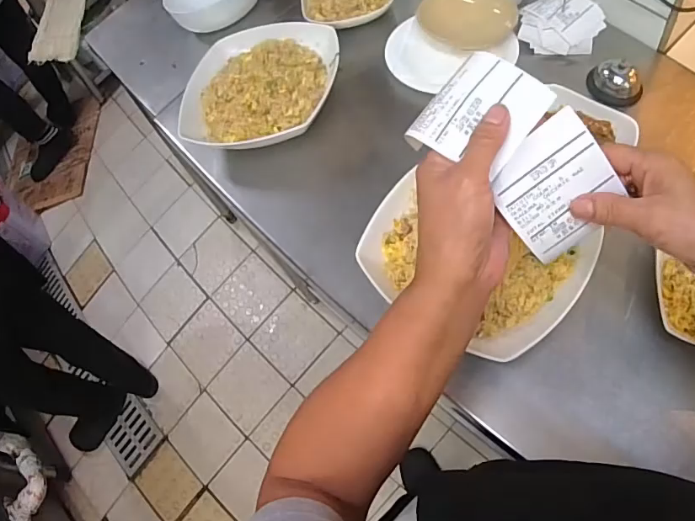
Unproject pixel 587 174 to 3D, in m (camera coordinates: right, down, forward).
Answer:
(0.153, -0.058, 0.307)

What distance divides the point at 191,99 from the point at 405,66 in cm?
31.6

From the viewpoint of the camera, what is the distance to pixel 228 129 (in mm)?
674

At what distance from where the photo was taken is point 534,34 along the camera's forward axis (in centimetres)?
67.4

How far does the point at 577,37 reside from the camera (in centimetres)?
65.3

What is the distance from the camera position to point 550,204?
1.040 ft

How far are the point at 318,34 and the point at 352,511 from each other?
2.161ft

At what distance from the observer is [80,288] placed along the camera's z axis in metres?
1.832

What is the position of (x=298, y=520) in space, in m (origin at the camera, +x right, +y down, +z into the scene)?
(-0.038, 0.154, 0.286)

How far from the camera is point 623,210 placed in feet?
0.940

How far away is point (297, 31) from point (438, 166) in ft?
1.759

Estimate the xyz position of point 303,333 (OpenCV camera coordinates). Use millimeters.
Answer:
(-132, 210, 1517)

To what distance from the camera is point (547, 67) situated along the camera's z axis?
692 millimetres

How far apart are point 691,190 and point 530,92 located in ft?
0.399

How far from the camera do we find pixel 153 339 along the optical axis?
1.640 meters

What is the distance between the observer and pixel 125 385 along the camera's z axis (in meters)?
1.600
